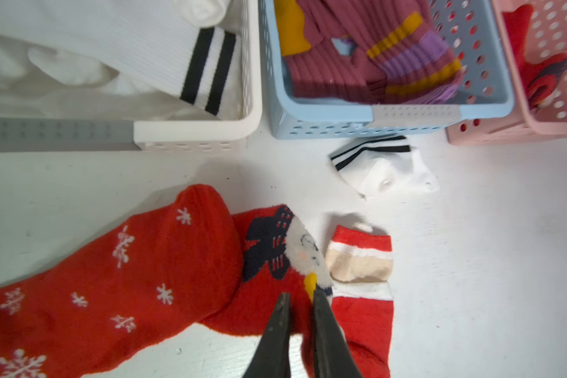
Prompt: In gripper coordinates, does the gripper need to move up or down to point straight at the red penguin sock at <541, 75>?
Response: Up

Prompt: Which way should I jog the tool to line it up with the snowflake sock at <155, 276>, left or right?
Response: Left

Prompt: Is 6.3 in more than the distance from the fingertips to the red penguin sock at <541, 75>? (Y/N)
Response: N

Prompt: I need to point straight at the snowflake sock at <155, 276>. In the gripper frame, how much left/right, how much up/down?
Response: 4.1 in to the left / 1.5 in down

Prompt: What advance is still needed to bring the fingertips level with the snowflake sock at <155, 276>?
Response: Roughly 1.8 in

